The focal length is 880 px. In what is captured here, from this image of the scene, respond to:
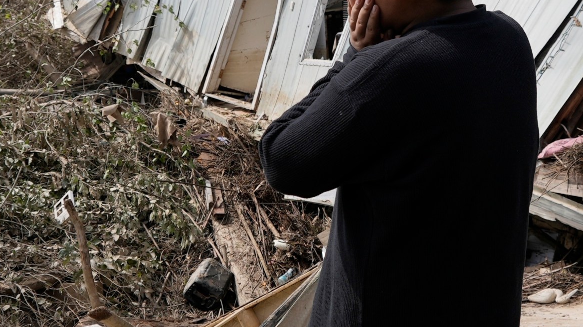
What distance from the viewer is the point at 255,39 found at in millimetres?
11717

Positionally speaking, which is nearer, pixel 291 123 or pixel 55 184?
pixel 291 123

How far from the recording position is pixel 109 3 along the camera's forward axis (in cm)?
1395

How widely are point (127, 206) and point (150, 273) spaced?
683mm

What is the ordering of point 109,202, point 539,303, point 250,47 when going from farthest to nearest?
1. point 250,47
2. point 109,202
3. point 539,303

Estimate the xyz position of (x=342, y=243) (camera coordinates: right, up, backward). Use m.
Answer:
(0.11, -0.16, -1.85)

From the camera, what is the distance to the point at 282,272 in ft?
24.9

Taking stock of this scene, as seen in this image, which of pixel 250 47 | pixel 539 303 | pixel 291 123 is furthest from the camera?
pixel 250 47

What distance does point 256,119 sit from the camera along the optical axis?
391 inches

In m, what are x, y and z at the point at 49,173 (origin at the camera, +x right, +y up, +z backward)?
(-2.04, -0.07, -7.91)

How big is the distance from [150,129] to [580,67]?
4.52 m

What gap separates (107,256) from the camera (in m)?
7.23

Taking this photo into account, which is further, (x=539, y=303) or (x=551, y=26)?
(x=551, y=26)

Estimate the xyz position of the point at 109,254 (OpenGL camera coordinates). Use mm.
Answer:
(-1401, -702, -7265)

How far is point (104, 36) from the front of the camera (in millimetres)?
14240

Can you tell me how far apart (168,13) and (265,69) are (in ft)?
11.0

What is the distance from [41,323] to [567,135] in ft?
13.1

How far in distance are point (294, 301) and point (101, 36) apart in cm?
986

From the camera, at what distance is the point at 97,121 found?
28.3 ft

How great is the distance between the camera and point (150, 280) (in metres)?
7.36

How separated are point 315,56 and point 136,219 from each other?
115 inches

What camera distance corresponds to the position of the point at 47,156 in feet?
26.6
